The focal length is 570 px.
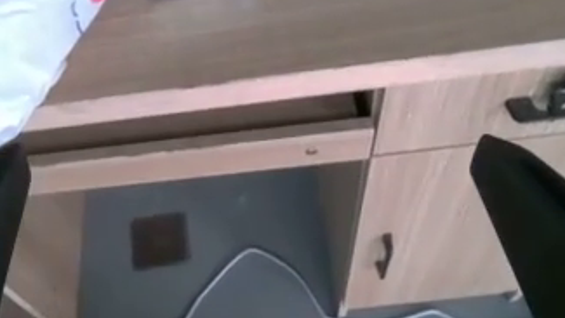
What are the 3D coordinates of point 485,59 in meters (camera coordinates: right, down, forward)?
(0.138, -0.068, 0.418)

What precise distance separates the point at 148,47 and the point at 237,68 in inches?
2.82

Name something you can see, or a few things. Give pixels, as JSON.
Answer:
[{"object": "shallow drawer", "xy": [206, 153]}, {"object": "pale cable", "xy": [252, 251]}]

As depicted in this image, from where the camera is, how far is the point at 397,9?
0.441 meters

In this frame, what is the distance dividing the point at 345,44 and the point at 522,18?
0.124 m

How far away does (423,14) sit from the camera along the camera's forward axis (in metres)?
0.436

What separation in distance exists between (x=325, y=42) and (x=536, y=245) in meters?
0.334

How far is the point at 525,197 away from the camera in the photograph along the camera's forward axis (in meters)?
0.108

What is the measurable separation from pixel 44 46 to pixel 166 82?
0.096 m

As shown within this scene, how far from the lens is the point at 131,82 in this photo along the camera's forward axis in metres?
0.403

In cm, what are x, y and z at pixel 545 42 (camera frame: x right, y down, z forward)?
(17.5, -7.8, 41.6)

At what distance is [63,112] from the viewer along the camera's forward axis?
400mm

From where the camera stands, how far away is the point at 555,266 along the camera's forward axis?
9.9 cm

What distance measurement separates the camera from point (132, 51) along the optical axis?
1.382 feet

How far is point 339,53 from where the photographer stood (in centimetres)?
41.8
